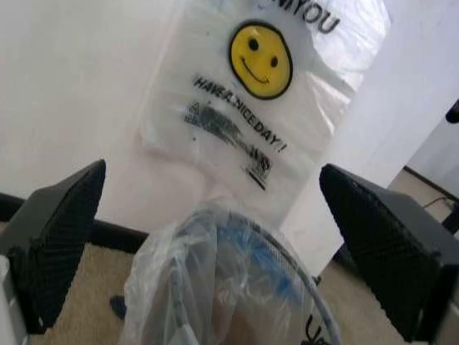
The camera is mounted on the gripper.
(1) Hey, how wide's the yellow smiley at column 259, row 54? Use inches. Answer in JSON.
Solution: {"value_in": 3.7}
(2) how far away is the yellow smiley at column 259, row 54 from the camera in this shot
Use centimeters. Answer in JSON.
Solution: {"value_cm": 46.2}
